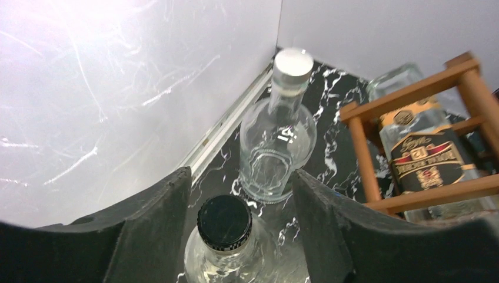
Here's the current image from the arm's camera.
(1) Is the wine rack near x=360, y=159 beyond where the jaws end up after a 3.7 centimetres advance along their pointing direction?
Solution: Yes
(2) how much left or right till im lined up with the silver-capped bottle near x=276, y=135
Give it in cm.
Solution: The sideways correction needed to align the end effector with the silver-capped bottle near x=276, y=135 is 3.8 centimetres to the right.
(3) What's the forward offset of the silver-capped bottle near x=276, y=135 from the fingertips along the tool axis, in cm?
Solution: Looking down the gripper's axis, the fingertips are behind the silver-capped bottle near x=276, y=135 by 10.8 centimetres.
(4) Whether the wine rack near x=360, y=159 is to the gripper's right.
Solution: Yes
